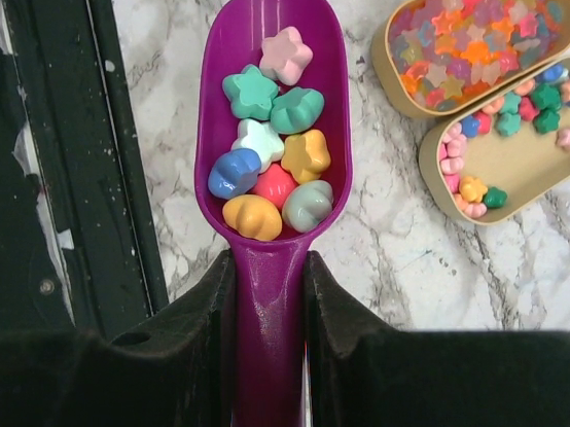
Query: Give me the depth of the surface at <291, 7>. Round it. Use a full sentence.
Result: The range from the camera to the surface at <291, 7> is 7 inches.
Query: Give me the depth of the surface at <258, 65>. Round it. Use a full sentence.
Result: The range from the camera to the surface at <258, 65> is 7 inches.
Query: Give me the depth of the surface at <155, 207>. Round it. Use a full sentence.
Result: The range from the camera to the surface at <155, 207> is 14 inches.
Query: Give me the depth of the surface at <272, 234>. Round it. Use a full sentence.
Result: The range from the camera to the surface at <272, 234> is 6 inches.
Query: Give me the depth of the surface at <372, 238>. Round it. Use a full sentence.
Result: The range from the camera to the surface at <372, 238> is 15 inches.
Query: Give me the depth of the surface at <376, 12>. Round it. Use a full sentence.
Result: The range from the camera to the surface at <376, 12> is 15 inches.
